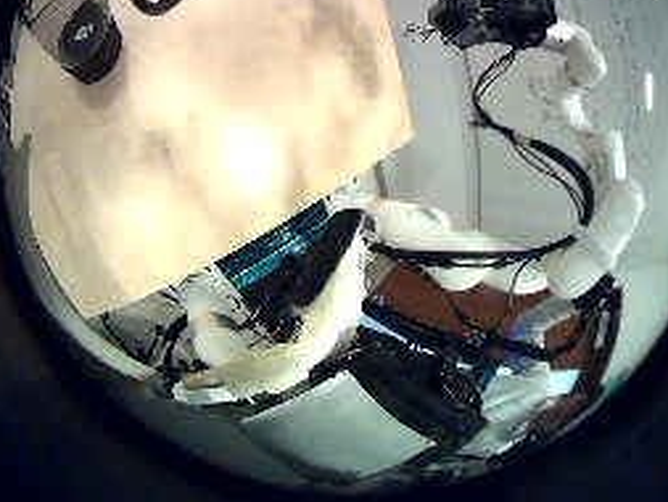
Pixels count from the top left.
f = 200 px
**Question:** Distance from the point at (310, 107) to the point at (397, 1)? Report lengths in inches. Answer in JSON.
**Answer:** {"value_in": 39.7}

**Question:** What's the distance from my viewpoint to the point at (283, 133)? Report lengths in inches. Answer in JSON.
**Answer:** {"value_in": 14.6}

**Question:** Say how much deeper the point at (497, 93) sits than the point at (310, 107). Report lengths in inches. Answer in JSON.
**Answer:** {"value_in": 6.8}

